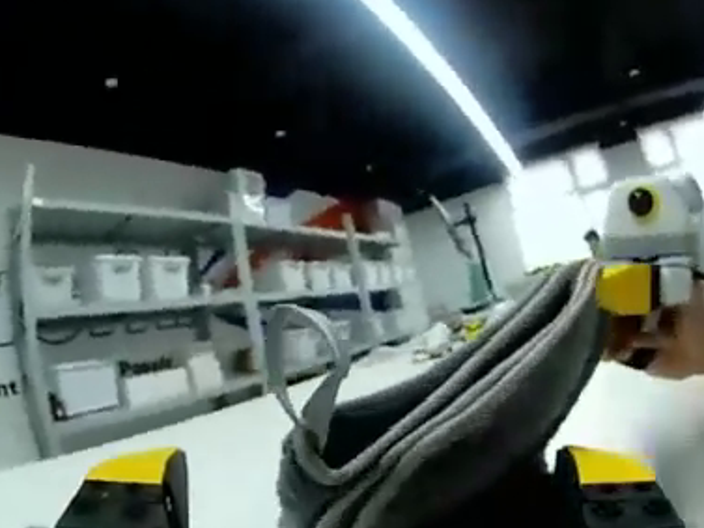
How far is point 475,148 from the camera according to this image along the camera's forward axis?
492.1 cm

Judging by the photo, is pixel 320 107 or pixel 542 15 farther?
pixel 320 107

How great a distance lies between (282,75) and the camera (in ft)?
9.169

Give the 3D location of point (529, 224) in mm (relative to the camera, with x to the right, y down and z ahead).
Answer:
(2725, -623, 5656)

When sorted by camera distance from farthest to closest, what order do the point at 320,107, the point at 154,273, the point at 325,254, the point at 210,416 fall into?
the point at 325,254
the point at 320,107
the point at 154,273
the point at 210,416

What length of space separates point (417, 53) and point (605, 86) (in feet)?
9.386

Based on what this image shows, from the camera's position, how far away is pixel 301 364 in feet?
10.336

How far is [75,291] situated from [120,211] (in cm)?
53.2

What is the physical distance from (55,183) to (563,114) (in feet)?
17.602

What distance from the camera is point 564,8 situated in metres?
2.344

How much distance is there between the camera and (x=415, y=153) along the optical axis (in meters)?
4.758

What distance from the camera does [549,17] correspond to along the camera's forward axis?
97.81 inches

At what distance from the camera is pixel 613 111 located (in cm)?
422.7

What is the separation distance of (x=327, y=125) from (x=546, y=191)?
3.755 metres

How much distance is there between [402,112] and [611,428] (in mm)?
3844

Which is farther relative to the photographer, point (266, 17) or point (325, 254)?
point (325, 254)

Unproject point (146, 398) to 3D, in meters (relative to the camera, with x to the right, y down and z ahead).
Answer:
(-1.227, 0.783, 2.027)

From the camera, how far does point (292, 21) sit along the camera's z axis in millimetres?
2246

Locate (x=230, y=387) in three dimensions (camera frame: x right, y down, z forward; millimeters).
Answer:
(-806, 806, 2441)

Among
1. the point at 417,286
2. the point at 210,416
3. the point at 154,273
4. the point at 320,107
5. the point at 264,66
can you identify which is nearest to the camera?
the point at 210,416

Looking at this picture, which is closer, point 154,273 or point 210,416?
point 210,416

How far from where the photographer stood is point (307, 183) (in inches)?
180.96

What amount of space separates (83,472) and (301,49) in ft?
9.233
